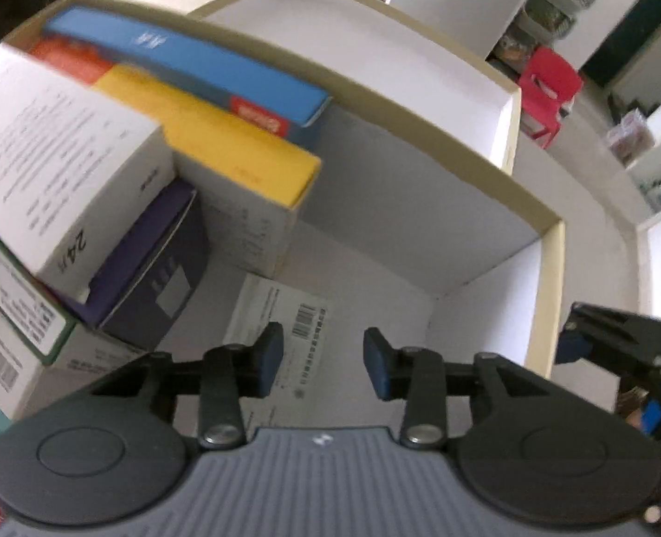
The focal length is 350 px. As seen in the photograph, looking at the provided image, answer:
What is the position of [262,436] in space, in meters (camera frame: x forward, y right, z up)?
(0.061, -0.013, -0.033)

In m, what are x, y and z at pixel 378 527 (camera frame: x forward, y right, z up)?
(0.038, 0.007, -0.036)

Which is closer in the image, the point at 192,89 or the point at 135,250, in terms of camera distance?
the point at 135,250

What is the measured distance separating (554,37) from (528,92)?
0.398m

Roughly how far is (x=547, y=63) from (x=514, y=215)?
5.261ft

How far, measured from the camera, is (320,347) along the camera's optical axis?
211 mm

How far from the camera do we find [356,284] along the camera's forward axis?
0.239 metres

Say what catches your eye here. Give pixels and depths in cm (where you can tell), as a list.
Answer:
- tall cream cardboard box [548, 262]
- flat white leaflet carton [295, 325]: 20.8 cm
- blue carton [186, 67]: 14.3 cm
- purple carton [153, 285]
- yellow-topped carton [210, 137]

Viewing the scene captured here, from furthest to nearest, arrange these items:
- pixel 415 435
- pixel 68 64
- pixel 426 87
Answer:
pixel 426 87, pixel 68 64, pixel 415 435

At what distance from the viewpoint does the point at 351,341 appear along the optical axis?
0.732ft

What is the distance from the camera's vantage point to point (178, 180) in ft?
0.485

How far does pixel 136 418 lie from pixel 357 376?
0.556ft

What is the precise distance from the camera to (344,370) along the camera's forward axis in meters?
0.215

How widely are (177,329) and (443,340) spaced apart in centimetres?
17.0

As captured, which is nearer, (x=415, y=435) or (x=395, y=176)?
(x=415, y=435)

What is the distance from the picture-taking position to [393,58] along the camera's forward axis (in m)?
0.319

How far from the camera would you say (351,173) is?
0.658 feet

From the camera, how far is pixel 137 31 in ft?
0.478
